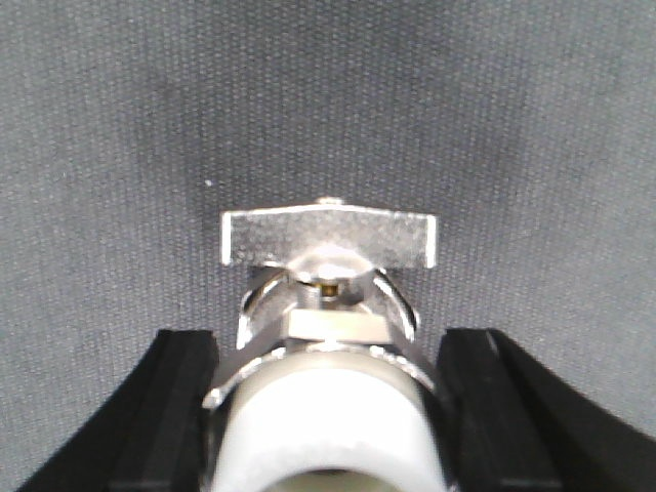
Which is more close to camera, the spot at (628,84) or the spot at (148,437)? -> The spot at (148,437) sits closer.
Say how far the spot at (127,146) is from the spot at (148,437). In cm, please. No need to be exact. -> approx 9 cm
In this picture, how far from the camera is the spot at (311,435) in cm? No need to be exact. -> Roughly 8 cm from the viewpoint.
